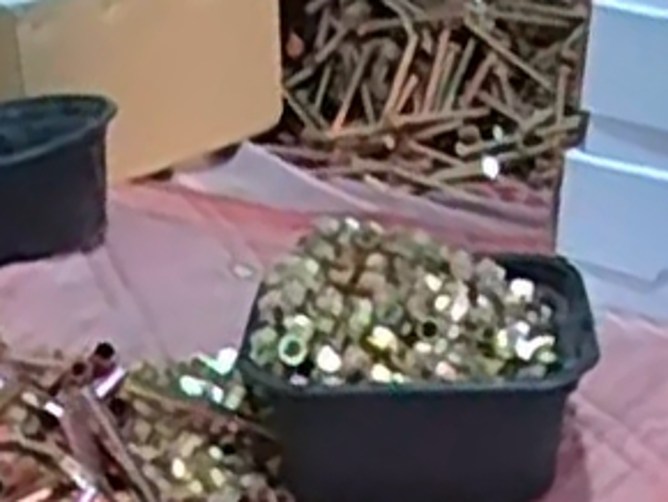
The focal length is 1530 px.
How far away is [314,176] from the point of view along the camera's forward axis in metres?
1.196

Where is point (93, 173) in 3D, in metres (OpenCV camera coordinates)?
(-0.160, -0.051, 1.038)

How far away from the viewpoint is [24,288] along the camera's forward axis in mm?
964

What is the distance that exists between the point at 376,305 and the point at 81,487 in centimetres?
17.3

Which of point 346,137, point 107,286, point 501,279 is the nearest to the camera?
point 501,279

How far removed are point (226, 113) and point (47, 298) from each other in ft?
1.081

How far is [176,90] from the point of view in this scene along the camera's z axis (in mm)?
1199

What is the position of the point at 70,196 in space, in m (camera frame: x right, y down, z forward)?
(-0.173, -0.035, 1.020)

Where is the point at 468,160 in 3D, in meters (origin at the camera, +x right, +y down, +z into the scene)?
(0.109, -0.073, 1.235)

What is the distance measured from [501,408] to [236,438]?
0.141 m

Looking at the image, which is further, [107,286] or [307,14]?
[307,14]

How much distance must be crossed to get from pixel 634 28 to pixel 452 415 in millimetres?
332

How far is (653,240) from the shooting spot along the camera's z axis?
0.931m

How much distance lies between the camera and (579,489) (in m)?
0.726

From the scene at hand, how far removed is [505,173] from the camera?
120.3 centimetres

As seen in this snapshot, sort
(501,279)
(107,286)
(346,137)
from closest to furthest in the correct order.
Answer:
(501,279) → (107,286) → (346,137)

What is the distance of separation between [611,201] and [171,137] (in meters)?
0.421

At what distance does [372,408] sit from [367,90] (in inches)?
24.95

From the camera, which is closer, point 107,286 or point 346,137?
point 107,286

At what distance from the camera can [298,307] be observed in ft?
2.369

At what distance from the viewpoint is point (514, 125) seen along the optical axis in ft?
4.122

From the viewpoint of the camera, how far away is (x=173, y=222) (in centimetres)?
108.5
